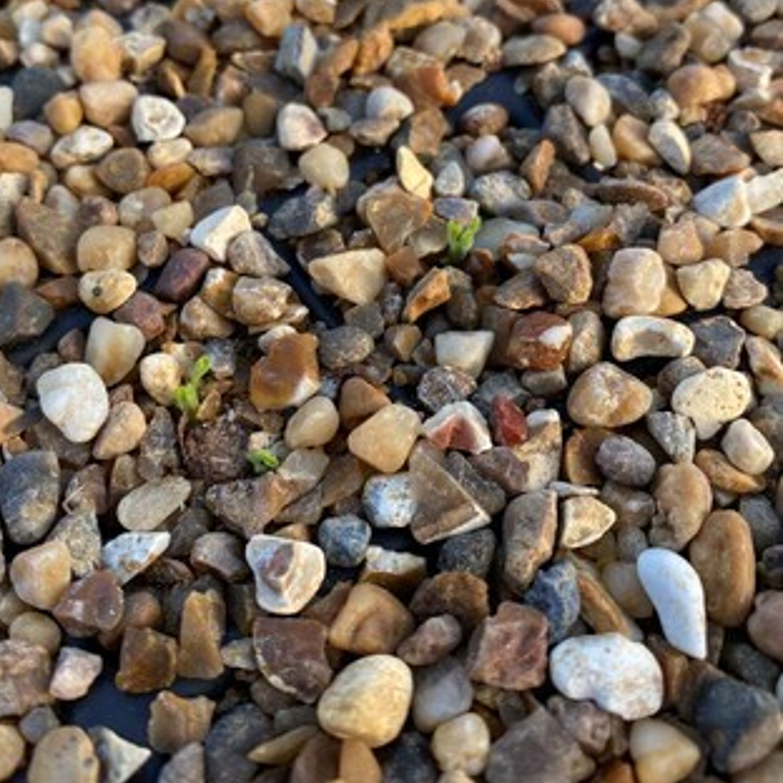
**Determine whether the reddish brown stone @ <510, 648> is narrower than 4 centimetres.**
Yes

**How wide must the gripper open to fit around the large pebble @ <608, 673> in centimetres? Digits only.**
1.5

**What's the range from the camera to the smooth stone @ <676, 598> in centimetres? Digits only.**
40.2

